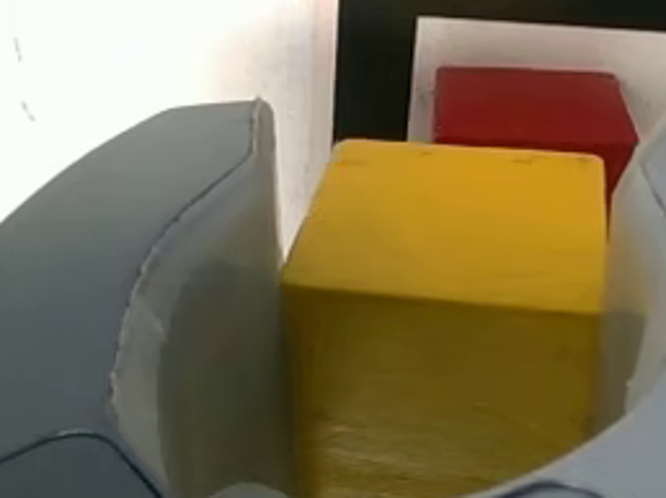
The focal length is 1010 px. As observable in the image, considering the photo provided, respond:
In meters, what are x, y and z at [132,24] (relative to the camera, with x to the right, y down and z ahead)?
(-0.048, -0.053, 0.235)

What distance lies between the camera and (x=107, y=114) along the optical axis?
0.248m

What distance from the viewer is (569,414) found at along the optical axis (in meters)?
0.119

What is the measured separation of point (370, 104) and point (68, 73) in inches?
2.93

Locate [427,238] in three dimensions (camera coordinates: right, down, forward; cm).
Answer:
(1.2, -0.1, 12.7)

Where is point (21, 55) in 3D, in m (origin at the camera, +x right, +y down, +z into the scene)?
(-0.076, -0.048, 0.242)

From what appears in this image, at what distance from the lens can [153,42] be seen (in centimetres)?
23.7

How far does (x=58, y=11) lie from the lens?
0.235m

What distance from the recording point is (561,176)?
139 mm

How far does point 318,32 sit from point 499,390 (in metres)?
0.133

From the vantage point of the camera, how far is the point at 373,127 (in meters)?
0.244

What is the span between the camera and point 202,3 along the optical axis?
0.757ft

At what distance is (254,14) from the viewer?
23.1 centimetres

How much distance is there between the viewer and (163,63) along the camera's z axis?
239 millimetres

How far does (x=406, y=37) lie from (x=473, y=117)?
0.109ft
